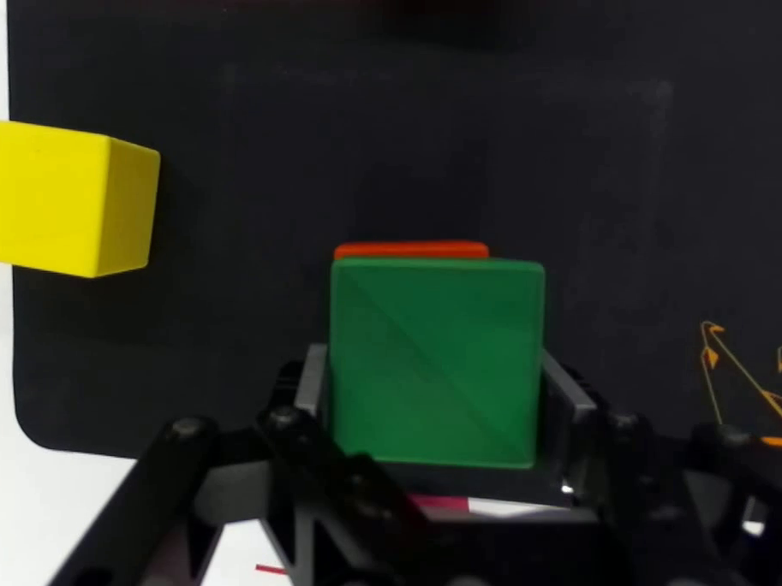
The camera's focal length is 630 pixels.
If the green cube seen at column 437, row 343 were moved slightly rightward in the frame, would it get farther from the yellow cube seen at column 38, row 198 in the image?
a) no b) yes
b)

Viewing this image upside down (turned, not mirrored), which side of the green cube seen at column 437, row 343 is the yellow cube seen at column 38, row 198 on, left or right?
a) right b) left
a)

